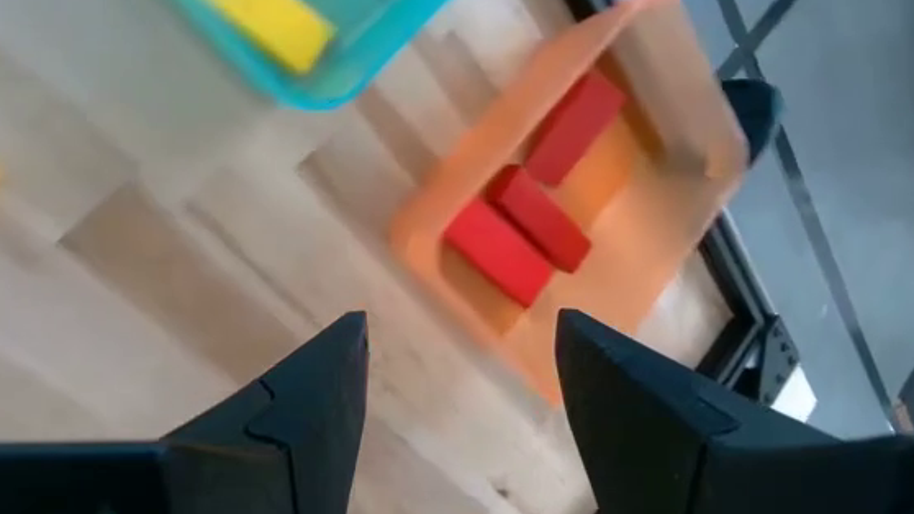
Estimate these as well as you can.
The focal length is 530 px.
Q: how much do we shift the wrist sideways to center the fingers on the orange bin at (654, 128)
I need it in inches.
A: 5.4 inches to the right.
Q: How far do I need to slide sideways to line up with the green bin at (323, 64), in inches?
A: 2.1 inches to the left.
Q: Measured only along the gripper's pointing direction, how far away from the fingertips is the orange bin at (654, 128), in inches?
A: 9.6 inches.
